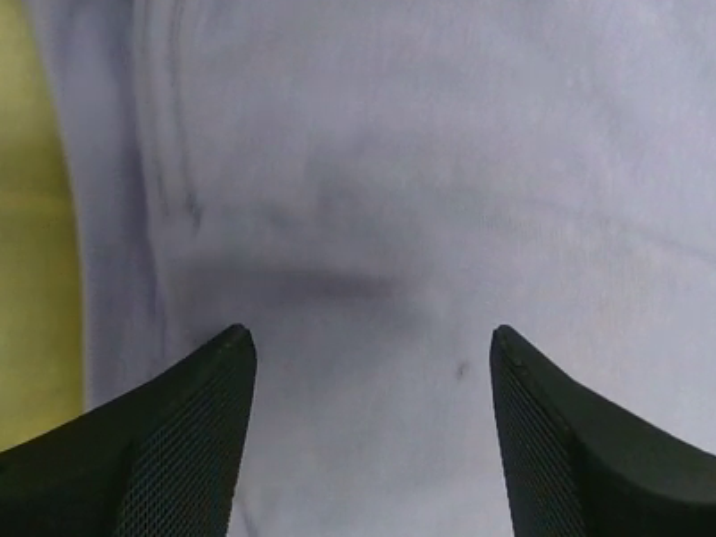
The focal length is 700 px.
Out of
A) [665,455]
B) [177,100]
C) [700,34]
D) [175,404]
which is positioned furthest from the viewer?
[700,34]

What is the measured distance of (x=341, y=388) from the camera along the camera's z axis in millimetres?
178

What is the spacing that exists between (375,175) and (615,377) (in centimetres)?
9.8

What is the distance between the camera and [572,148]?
175mm

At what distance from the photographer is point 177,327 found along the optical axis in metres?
0.16

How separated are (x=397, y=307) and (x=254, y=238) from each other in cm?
4.0

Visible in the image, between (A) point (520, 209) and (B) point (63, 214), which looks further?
(A) point (520, 209)

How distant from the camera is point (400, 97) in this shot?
0.16m

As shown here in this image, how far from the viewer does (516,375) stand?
11.7cm

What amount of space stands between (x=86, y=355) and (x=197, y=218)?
0.126 feet

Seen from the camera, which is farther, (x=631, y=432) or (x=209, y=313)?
(x=209, y=313)

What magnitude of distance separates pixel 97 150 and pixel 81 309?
0.04 metres

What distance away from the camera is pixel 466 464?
19.7cm

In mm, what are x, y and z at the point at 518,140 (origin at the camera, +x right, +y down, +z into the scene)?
(40, -32, 170)

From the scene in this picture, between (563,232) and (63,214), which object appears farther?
(563,232)

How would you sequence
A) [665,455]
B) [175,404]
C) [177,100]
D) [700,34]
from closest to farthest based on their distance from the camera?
[665,455]
[175,404]
[177,100]
[700,34]

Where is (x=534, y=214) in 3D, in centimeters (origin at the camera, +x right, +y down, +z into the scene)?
(4.6, -1.4, 17.7)

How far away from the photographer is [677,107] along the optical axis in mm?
180

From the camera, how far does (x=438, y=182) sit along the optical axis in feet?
0.55

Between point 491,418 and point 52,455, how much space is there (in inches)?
5.31

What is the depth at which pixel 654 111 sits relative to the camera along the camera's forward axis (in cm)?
17.8

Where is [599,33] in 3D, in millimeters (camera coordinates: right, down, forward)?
(59, -58, 166)

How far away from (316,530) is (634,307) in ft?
0.35
